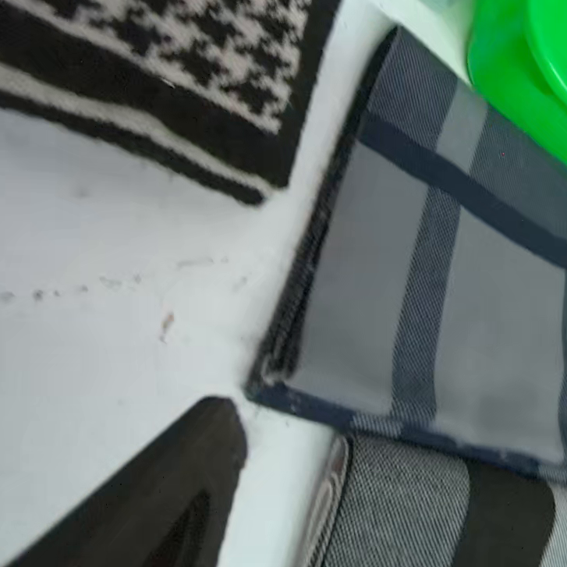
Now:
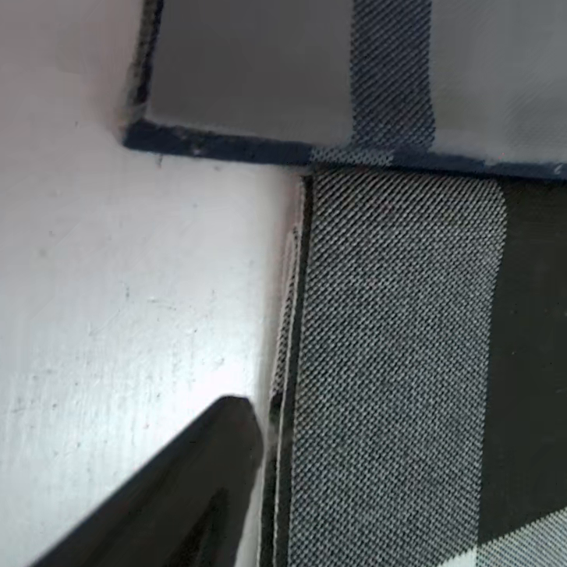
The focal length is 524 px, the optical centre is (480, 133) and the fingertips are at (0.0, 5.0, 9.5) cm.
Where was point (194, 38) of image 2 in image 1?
[317, 332]
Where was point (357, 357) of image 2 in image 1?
out of view
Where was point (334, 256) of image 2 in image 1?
[358, 502]
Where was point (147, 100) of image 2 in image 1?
[283, 368]
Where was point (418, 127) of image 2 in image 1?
[426, 408]
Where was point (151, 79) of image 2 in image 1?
[290, 355]
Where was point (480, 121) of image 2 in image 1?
[460, 409]
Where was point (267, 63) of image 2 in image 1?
[350, 352]
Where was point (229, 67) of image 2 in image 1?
[330, 353]
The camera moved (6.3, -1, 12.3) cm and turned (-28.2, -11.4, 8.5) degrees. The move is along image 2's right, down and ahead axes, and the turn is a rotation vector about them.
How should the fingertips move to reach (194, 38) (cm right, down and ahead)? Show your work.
Match in image 1: (317, 332)
Lens distortion: small
Without the rotation = (317, 332) rotated by (28.2, 11.4, -8.5) degrees = (444, 75)
Shift in x = 444 - 194 = 250 px
Pixels from centre = 444 - 480 = -36 px
Depth = (focal length * move right - pixels from centre * move ahead) / shift = (524 * 6.3 - (-36) * 12.3) / 250 = (3301.2 - (-442.8)) / 250 = 3744 / 250 = 15.0 cm
Right of the camera ~ -8.2 cm
Down from the camera ~ -2.5 cm
Offset = (right, down, depth) - fingertips = (-8.2, -2.5, 15.0) - (0.0, 5.0, 9.5) = (-8.2, -7.5, 5.5) cm
Between the fingers? no
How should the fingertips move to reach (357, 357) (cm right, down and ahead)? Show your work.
Match in image 1: out of view, so can't triangulate
Depth ~ 18.9 cm
Right of the camera ~ -4.4 cm
Down from the camera ~ 7.6 cm
Offset = (right, down, depth) - fingertips = (-4.4, 7.6, 18.9) - (0.0, 5.0, 9.5) = (-4.4, 2.6, 9.4) cm
Between the fingers? no
